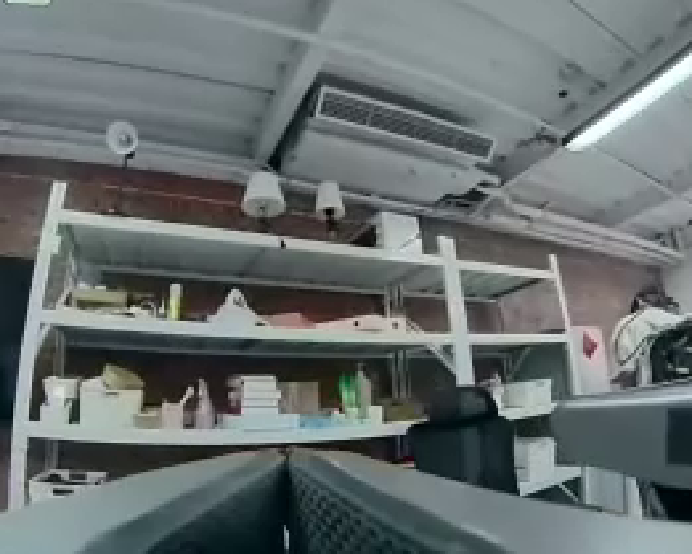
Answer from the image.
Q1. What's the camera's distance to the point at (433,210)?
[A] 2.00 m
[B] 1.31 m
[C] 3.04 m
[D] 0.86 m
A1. C

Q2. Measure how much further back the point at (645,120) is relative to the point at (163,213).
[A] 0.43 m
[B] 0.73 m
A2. A

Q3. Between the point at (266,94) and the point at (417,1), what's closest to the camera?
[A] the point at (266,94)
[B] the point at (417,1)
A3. B

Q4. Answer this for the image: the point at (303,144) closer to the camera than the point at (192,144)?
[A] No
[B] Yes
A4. B

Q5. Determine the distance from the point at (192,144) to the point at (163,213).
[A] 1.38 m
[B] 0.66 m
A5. B

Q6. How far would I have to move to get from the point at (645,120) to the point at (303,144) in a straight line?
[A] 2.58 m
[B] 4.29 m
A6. A

